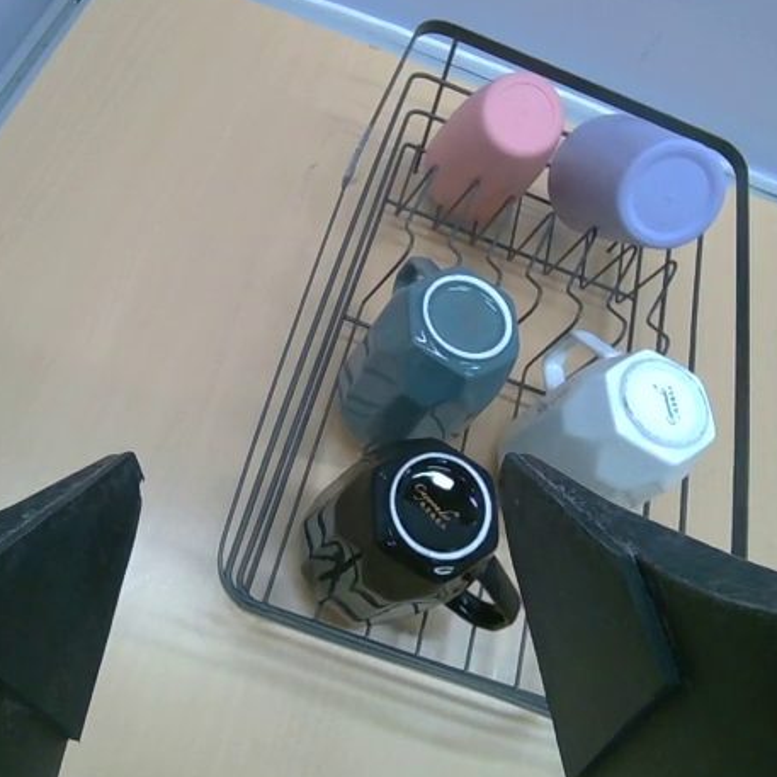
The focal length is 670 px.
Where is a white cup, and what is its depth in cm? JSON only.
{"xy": [623, 425], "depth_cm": 31.8}
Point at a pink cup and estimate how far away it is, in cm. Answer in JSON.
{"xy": [499, 141], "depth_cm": 39.0}
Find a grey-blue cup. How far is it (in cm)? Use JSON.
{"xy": [437, 354], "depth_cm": 31.3}
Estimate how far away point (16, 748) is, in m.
0.095
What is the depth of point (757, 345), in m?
0.543
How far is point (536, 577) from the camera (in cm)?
12.6
